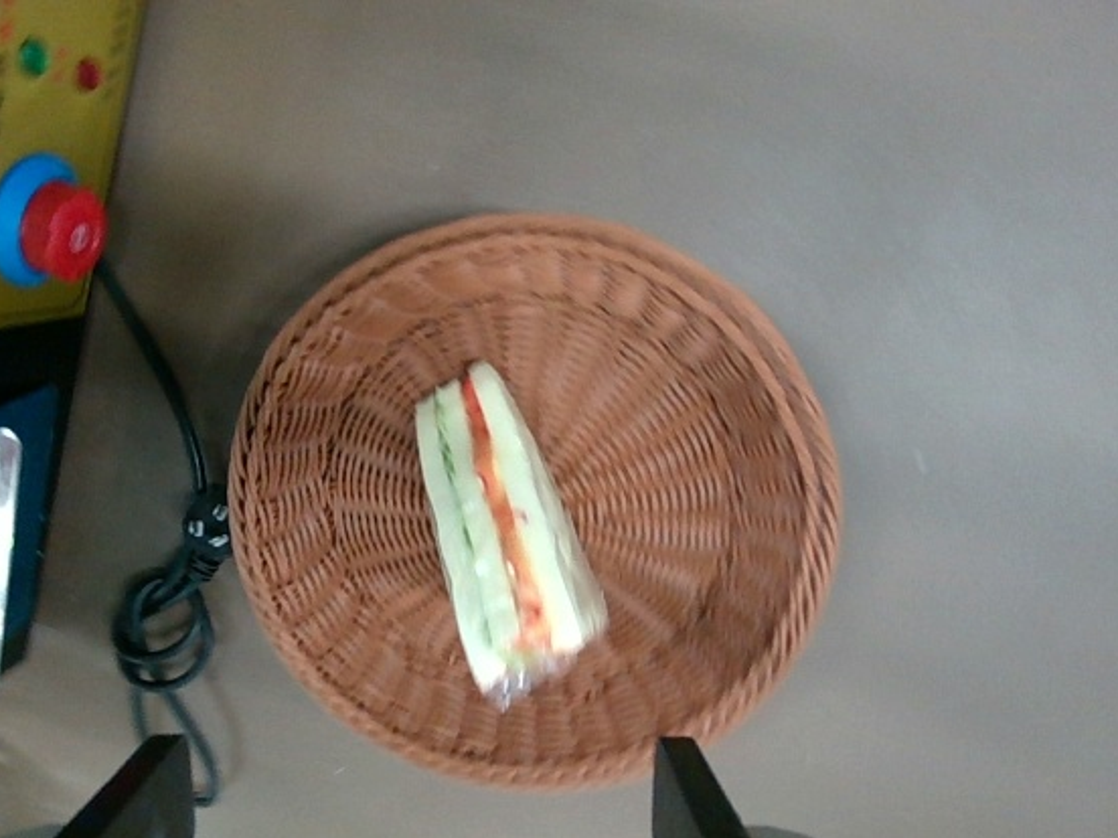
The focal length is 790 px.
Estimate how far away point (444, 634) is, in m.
0.444
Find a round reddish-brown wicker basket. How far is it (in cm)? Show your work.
Location: (302, 405)
Edges: (229, 501), (839, 501)
Apparent size = 839 - 229 = 610 px
Physical size ~ 28.7 cm
Depth = focal length * physical size / apparent size = 790 * 28.7 / 610 = 37.2 cm
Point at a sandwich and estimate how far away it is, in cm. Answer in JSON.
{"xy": [507, 531], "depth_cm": 33.4}
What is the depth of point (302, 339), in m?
0.358
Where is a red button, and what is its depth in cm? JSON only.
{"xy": [59, 231], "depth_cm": 32.9}
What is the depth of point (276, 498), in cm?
40.3
